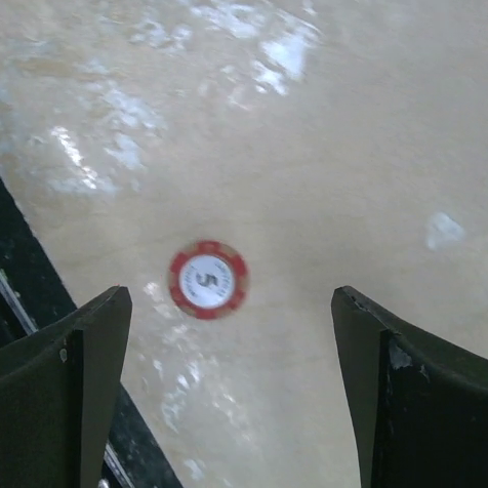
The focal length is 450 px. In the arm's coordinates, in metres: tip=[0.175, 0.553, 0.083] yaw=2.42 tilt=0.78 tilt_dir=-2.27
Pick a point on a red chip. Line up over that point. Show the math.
Red chip: at (207, 278)
Where the gripper would land: (236, 263)
Error right in the picture ~ -0.015 m
Error up in the picture ~ -0.008 m
Picture right, in the arm's axes = (cos(yaw), sin(yaw)) = (cos(2.42), sin(2.42)) = (-0.751, 0.661)
Picture up, in the arm's axes = (-sin(yaw), cos(yaw)) = (-0.661, -0.751)
Move = error right * picture right + error up * picture up = -0.015 * (-0.751, 0.661) + (-0.008) * (-0.661, -0.751) = (0.017, -0.004) m
Target = tip + move = (0.175, 0.553) + (0.017, -0.004) = (0.192, 0.549) m
Length of the move = sqrt(0.017**2 + (-0.004)**2) = 0.017 m
Already lined up (within 0.02 m)? 0.017 < 0.02, so yes
